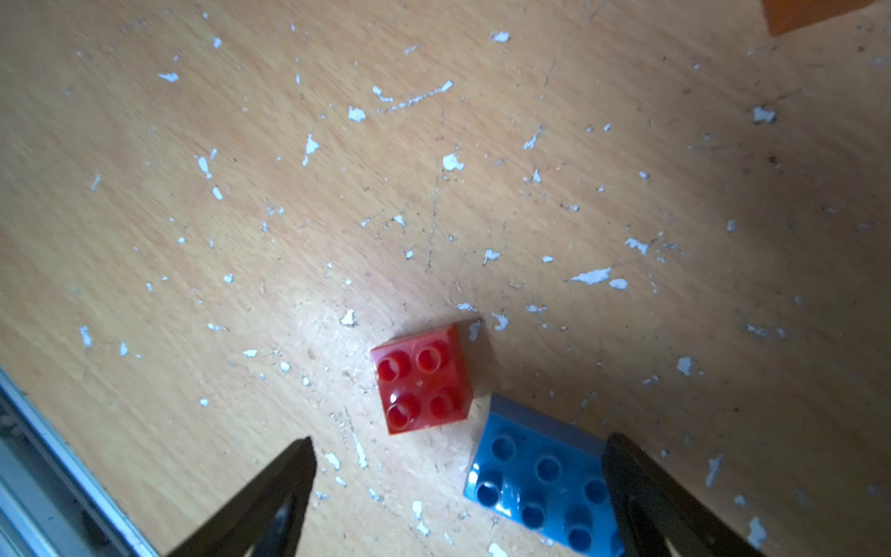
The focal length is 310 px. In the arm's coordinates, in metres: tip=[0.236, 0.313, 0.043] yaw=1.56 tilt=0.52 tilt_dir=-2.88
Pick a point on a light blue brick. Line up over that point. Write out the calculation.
Light blue brick: pixel (540, 482)
Where the gripper would land: (460, 428)
Gap right in the picture ~ 0.028 m
Gap up in the picture ~ -0.015 m
Picture right, in the arm's axes = (cos(yaw), sin(yaw)) = (cos(1.56), sin(1.56)) = (0.011, 1.000)
Picture up, in the arm's axes = (-sin(yaw), cos(yaw)) = (-1.000, 0.011)
Move = gap right * picture right + gap up * picture up = 0.028 * (0.011, 1.000) + (-0.015) * (-1.000, 0.011) = (0.015, 0.028) m
Target = tip + move = (0.236, 0.313) + (0.015, 0.028) = (0.251, 0.341) m
Length of the move = sqrt(0.015**2 + 0.028**2) = 0.032 m
Lined up already (within 0.02 m)? 0.032 >= 0.02, so no
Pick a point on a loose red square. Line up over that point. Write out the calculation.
Loose red square: pixel (421, 382)
Where the gripper would land: (460, 428)
Gap right in the picture ~ -0.015 m
Gap up in the picture ~ 0.015 m
Picture right, in the arm's axes = (cos(yaw), sin(yaw)) = (cos(1.56), sin(1.56)) = (0.011, 1.000)
Picture up, in the arm's axes = (-sin(yaw), cos(yaw)) = (-1.000, 0.011)
Move = gap right * picture right + gap up * picture up = -0.015 * (0.011, 1.000) + 0.015 * (-1.000, 0.011) = (-0.015, -0.015) m
Target = tip + move = (0.236, 0.313) + (-0.015, -0.015) = (0.221, 0.298) m
Length of the move = sqrt((-0.015)**2 + (-0.015)**2) = 0.021 m
Lined up already (within 0.02 m)? 0.021 >= 0.02, so no
